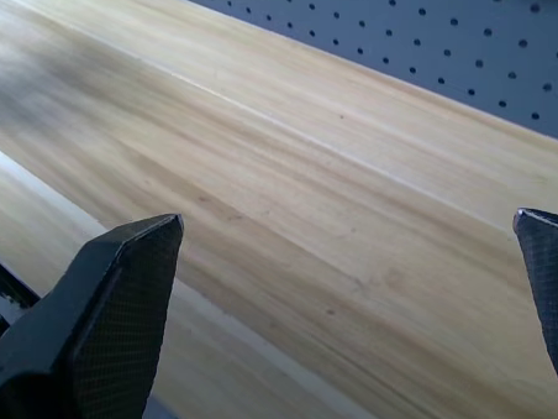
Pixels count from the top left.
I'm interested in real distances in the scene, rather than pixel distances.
- Distance, the point at column 253, row 320 to the point at column 253, row 174? No need to be exact.
- 4 in
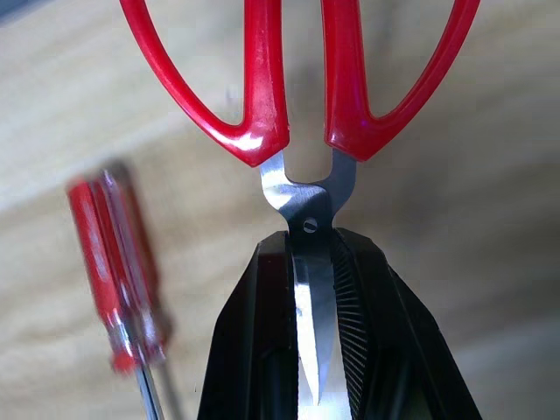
- Distance, the point at column 205, row 38 to the point at column 139, row 187? No need to be exact.
- 3 in
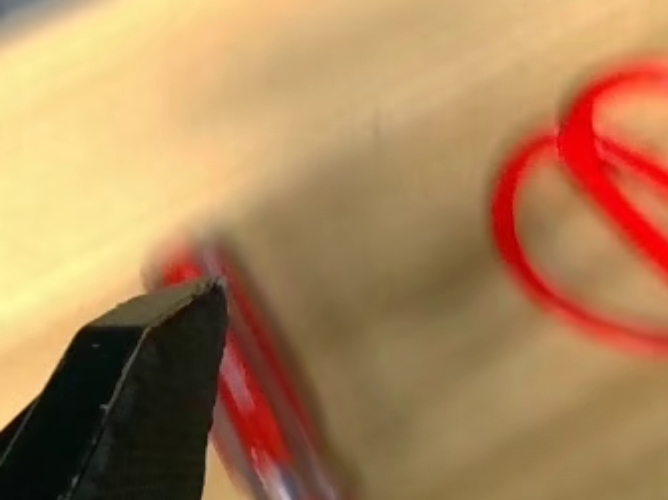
- Distance, the point at column 298, row 337 to the point at column 615, row 353? No need to be exact.
- 3 in
